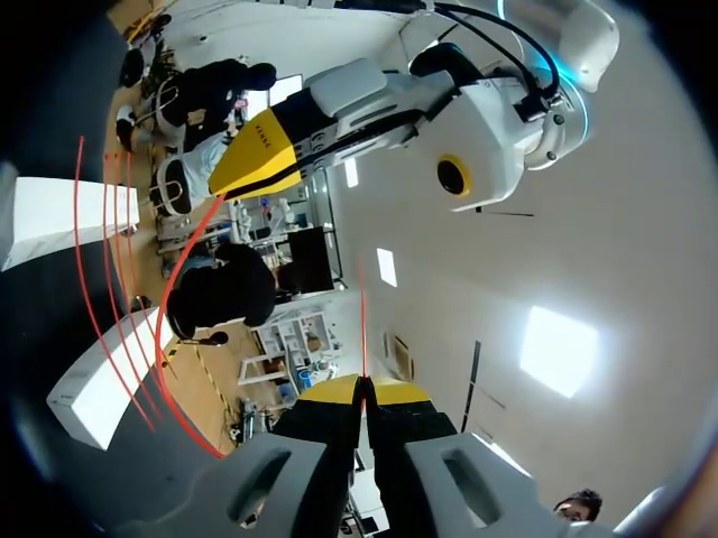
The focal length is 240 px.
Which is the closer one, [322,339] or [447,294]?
[447,294]

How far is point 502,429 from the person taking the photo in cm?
180.7

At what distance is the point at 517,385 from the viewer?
162.0 cm

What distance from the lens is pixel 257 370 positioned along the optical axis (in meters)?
3.53

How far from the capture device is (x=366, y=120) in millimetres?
98

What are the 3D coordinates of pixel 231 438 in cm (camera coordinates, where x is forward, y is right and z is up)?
(165.0, -132.7, -164.7)

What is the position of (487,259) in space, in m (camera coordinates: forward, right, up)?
(1.819, 1.043, 0.123)

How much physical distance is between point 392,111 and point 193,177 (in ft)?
4.30

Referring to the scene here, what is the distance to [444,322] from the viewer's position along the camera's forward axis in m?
2.65

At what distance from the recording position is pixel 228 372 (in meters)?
2.33

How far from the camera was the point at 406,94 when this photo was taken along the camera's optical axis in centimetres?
8.6

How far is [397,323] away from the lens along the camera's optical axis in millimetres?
4045

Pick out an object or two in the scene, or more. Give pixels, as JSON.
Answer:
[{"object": "tape", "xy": [164, 308]}]

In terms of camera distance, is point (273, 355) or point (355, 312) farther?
point (355, 312)

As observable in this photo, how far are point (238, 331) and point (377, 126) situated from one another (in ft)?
12.73

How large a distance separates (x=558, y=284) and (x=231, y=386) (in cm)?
331.0

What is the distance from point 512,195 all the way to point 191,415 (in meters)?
2.92

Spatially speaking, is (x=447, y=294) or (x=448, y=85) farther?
(x=447, y=294)
